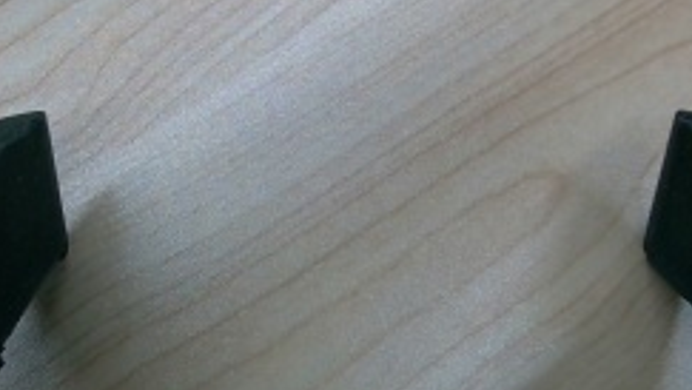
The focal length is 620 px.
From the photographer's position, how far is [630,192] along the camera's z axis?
4.06 inches

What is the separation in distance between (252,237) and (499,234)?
39 millimetres

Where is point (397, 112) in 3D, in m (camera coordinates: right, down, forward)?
(0.009, -0.014, 0.105)

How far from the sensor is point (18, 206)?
2.90 inches

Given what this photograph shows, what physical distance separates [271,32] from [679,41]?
0.074 metres

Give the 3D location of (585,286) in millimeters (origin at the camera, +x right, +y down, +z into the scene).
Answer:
(36, 14, 98)

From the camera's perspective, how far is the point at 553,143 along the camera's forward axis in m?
0.105

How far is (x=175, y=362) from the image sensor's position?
0.297 feet

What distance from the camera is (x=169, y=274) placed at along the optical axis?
0.094m

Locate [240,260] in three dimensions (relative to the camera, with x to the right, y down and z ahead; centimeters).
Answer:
(-1.6, 1.0, 9.6)

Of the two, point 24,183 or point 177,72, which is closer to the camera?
point 24,183

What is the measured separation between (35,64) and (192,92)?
0.029m

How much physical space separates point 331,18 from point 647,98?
57 millimetres

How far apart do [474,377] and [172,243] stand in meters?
0.049

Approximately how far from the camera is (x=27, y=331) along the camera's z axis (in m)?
0.090

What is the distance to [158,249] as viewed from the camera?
9.6 cm

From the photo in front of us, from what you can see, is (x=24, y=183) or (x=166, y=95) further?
(x=166, y=95)

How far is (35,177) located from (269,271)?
0.036 meters

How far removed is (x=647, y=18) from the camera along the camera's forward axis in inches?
4.51

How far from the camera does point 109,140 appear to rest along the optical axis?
0.331ft
